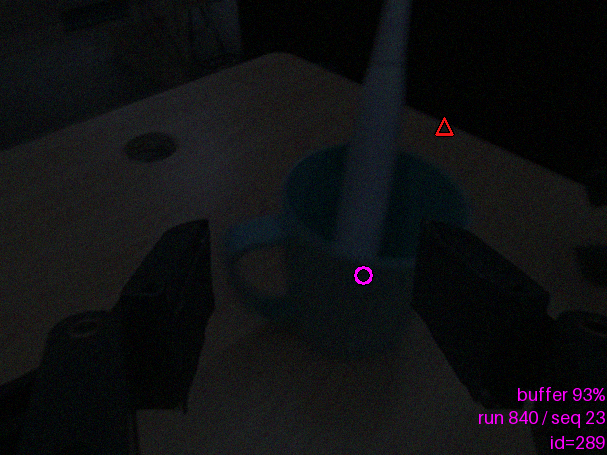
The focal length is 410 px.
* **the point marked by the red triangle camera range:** 17.0 inches
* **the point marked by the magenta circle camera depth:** 7.0 inches
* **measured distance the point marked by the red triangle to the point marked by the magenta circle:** 12.0 inches
